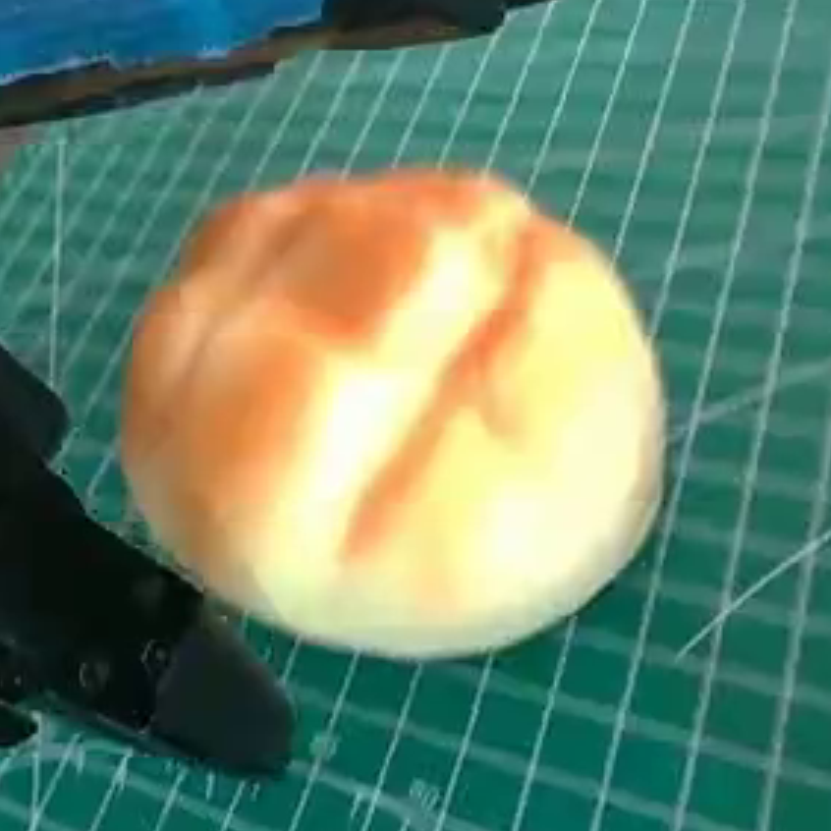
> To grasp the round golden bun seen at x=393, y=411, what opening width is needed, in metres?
Looks like 0.08 metres.
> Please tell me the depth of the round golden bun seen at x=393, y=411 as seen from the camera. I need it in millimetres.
Close to 146 millimetres.
